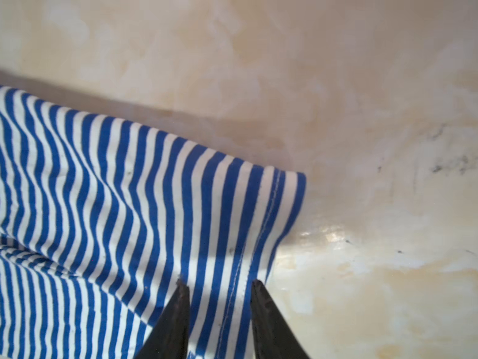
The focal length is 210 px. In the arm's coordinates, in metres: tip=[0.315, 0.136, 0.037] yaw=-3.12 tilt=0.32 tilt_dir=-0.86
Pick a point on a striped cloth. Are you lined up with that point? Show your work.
Striped cloth: pixel (85, 209)
Spot straight below the gripper: (224, 266)
Gap right in the picture ≈ -0.080 m
Gap up in the picture ≈ 0.027 m
Picture right, in the arm's axes = (cos(yaw), sin(yaw)) = (cos(-3.12), sin(-3.12)) = (-1.000, -0.022)
Picture up, in the arm's axes = (-sin(yaw), cos(yaw)) = (0.022, -1.000)
Move = gap right × picture right + gap up × picture up = -0.080 × (-1.000, -0.022) + 0.027 × (0.022, -1.000) = (0.081, -0.025) m
Target = tip + move = (0.315, 0.136) + (0.081, -0.025) = (0.396, 0.111) m
Distance to move = √(0.081² + (-0.025)²) = 0.085 m
Lined up (within 0.02 m)? 0.085 ≥ 0.02, so no
